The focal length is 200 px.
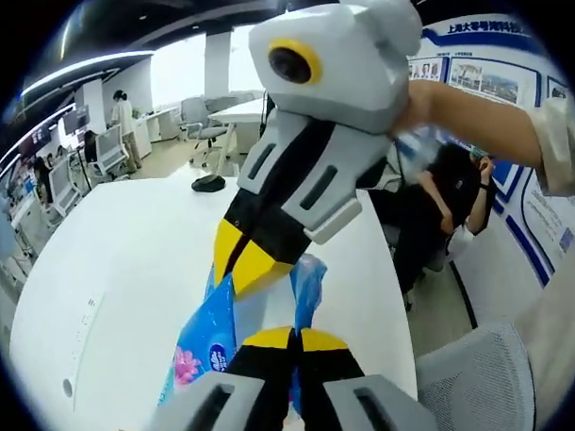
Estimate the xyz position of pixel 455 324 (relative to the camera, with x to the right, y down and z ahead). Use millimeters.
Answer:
(1170, 725, 841)

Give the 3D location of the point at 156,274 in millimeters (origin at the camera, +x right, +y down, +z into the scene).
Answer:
(-251, 104, 303)

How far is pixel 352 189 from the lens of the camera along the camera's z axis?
9.0 centimetres

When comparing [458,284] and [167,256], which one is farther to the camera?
[458,284]

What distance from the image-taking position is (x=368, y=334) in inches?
9.39

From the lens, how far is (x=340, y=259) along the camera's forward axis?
0.355 meters

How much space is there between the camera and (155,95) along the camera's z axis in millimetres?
3274

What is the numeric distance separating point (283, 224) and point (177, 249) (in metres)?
0.346

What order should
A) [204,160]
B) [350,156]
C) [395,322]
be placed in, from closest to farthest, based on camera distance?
1. [350,156]
2. [395,322]
3. [204,160]

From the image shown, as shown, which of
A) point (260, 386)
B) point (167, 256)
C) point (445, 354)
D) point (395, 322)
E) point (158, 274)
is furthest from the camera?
point (167, 256)

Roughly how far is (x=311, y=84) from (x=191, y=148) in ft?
12.098

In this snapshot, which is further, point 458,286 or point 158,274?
point 458,286

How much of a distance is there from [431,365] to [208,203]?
0.579m

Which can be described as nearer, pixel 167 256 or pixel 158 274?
pixel 158 274

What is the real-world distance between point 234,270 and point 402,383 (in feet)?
0.935

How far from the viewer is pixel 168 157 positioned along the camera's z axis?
290.0cm

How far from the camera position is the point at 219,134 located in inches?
92.27

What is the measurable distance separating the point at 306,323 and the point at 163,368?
0.809 feet

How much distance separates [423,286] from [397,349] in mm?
1264

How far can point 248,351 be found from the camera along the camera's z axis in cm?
7.1

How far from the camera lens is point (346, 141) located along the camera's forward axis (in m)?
0.093

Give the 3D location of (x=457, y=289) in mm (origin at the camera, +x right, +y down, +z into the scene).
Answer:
(1365, 550, 1071)

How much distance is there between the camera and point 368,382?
44 mm
